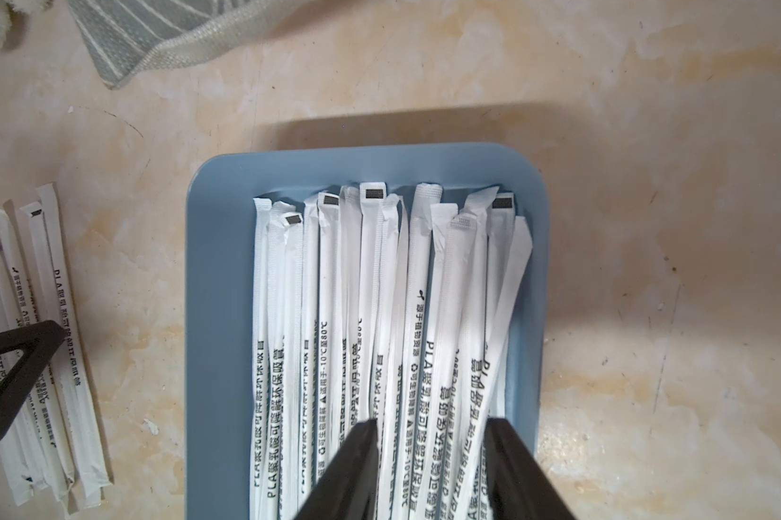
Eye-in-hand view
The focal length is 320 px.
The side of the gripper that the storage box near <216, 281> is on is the left.
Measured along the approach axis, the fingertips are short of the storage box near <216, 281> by 10.7 cm.
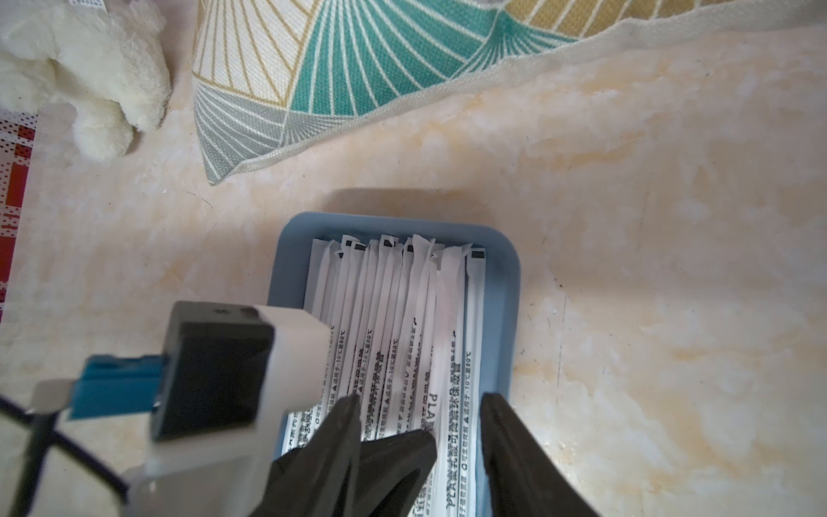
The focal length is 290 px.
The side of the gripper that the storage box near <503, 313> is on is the right.
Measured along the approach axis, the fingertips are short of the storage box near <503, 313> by 11.0 cm.
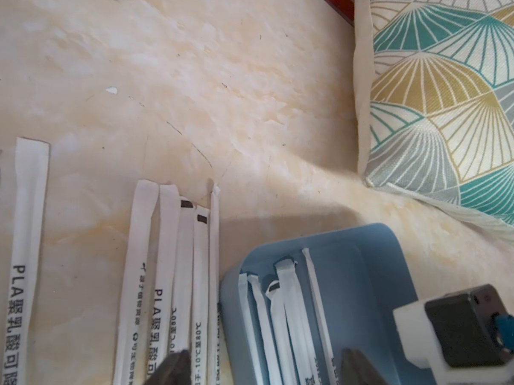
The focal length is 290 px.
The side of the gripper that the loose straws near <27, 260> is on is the left.
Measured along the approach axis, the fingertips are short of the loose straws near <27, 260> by 5.8 cm.
